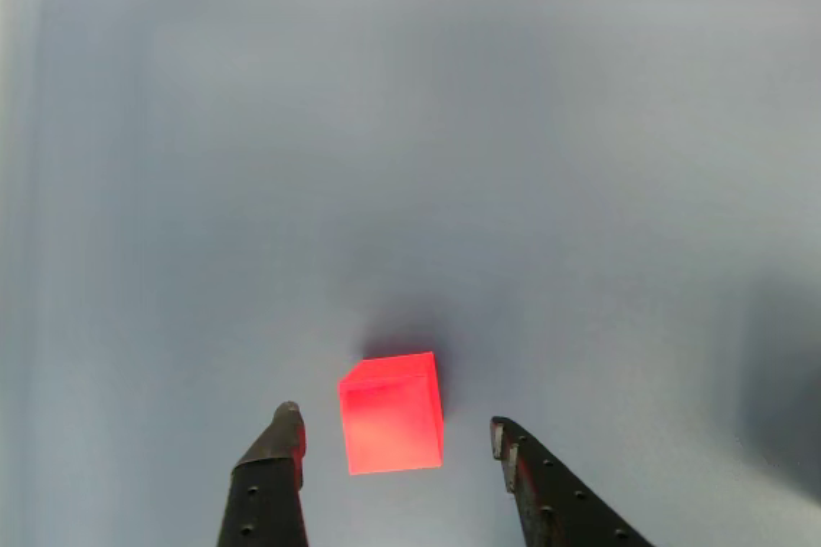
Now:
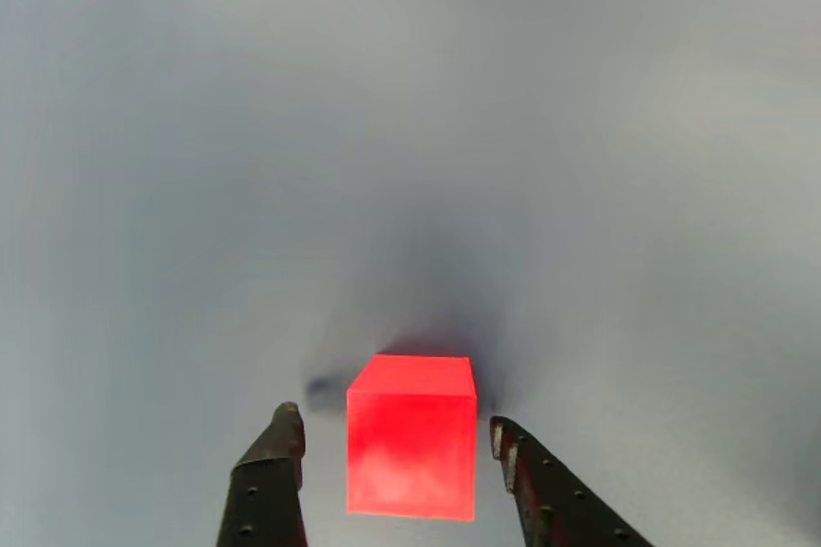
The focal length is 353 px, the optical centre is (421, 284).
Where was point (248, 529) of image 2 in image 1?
on the gripper
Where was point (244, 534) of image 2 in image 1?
on the gripper
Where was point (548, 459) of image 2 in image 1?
on the gripper
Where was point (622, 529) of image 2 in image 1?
on the gripper
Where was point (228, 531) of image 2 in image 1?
on the gripper
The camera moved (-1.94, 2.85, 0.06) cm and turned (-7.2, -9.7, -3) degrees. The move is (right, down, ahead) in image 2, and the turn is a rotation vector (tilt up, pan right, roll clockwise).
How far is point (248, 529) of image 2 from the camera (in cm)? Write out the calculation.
In image 1: it moves with the camera, so can't triangulate
Depth ~ 7.5 cm
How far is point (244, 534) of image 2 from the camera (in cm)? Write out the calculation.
In image 1: it moves with the camera, so can't triangulate
Depth ~ 7.4 cm
